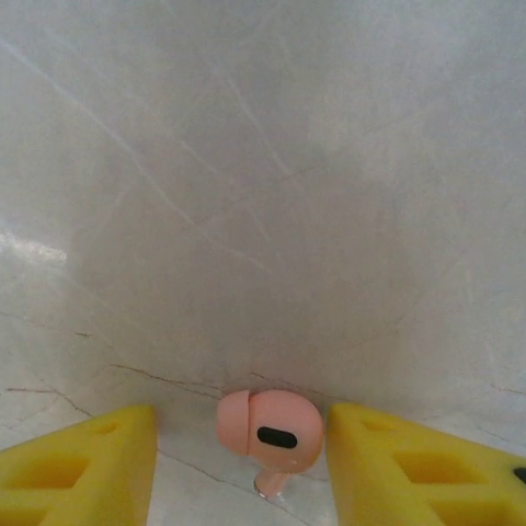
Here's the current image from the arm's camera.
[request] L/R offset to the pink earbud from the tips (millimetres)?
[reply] Right by 6 mm.
